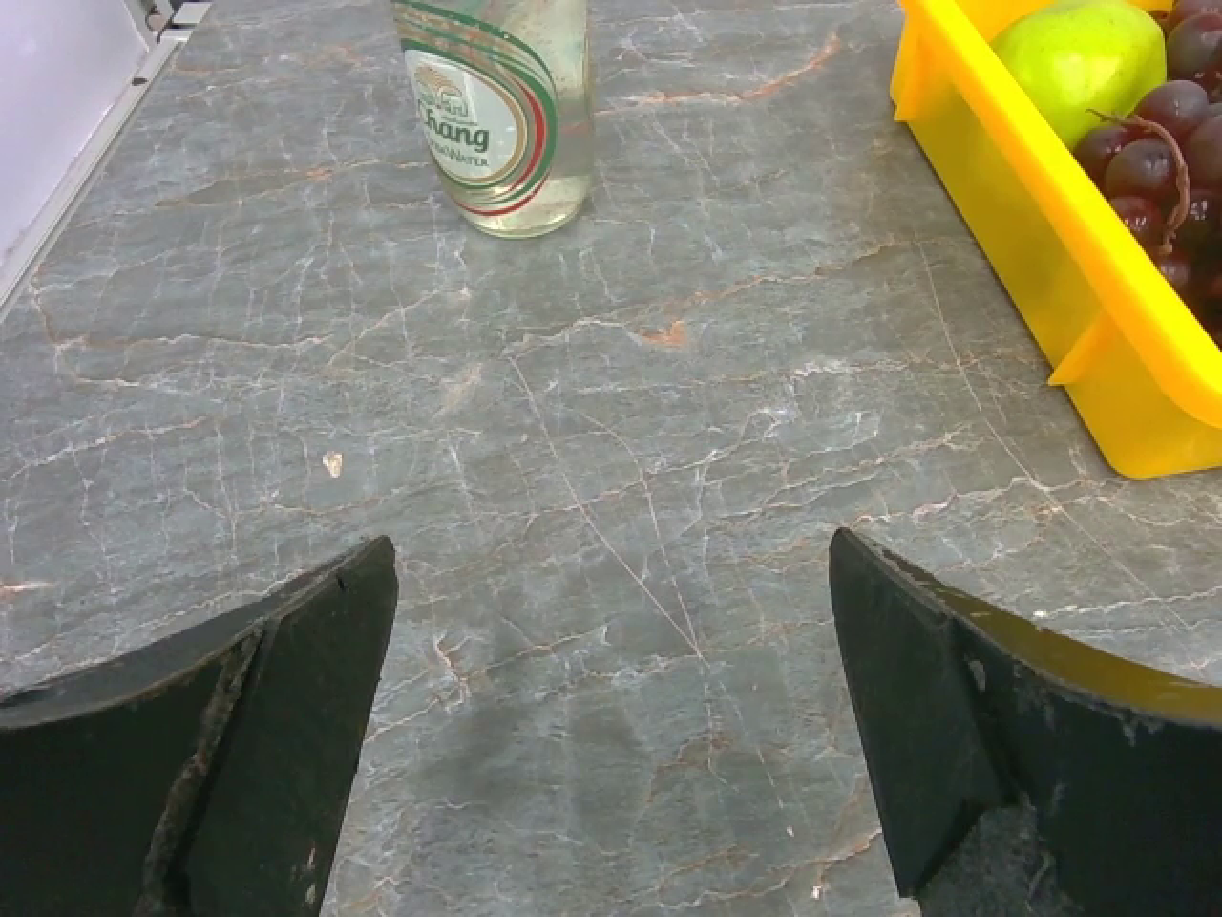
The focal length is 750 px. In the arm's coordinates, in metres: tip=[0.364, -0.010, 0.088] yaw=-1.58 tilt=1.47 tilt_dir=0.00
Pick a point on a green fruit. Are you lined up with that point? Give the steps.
Green fruit: at (1083, 56)
Where the gripper would land if lowered vertically: (623, 681)
Offset right in the image ≈ 0.165 m
Offset up in the image ≈ 0.196 m
Image right, in the arm's axes = (cos(yaw), sin(yaw)) = (cos(-1.58), sin(-1.58)) = (-0.009, -1.000)
Image up, in the arm's axes = (-sin(yaw), cos(yaw)) = (1.000, -0.009)
Move = offset right × image right + offset up × image up = 0.165 × (-0.009, -1.000) + 0.196 × (1.000, -0.009) = (0.195, -0.167) m
Target = tip + move = (0.364, -0.010) + (0.195, -0.167) = (0.559, -0.177) m
Length of the move = √(0.195² + (-0.167)²) = 0.257 m
Lined up (within 0.02 m)? 0.257 ≥ 0.02, so no
